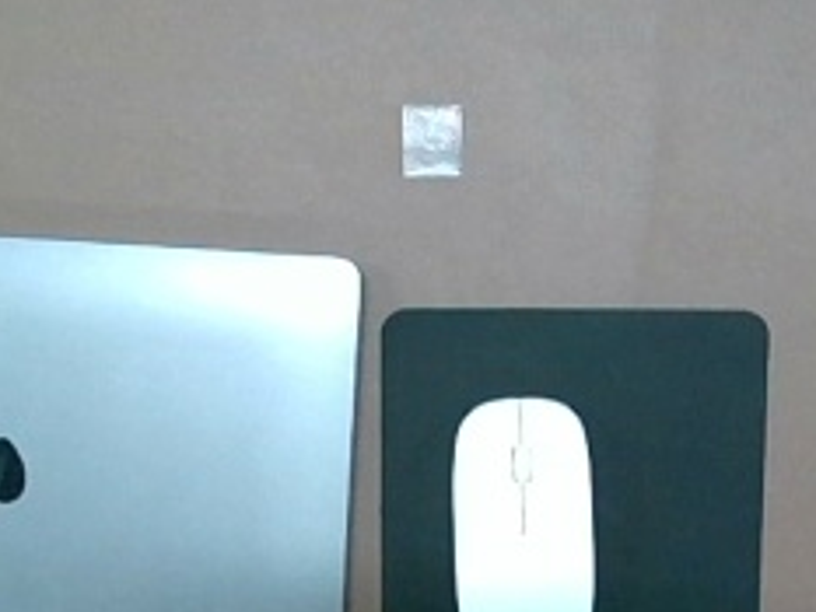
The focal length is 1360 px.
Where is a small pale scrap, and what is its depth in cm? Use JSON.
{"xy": [425, 124], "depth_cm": 56.4}
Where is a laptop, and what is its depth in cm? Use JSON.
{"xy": [15, 480], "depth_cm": 58.1}
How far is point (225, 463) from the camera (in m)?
0.576
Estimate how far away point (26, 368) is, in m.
0.575
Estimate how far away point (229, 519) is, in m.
0.580
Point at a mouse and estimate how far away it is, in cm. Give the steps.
Location: (520, 445)
Edge pixels: (457, 529), (593, 529)
Size in the image = 593 − 457 = 136 px
Physical size ≈ 5.8 cm
Depth = focal length × physical size ÷ size in the image = 1360 × 5.8 ÷ 136 = 58.0 cm
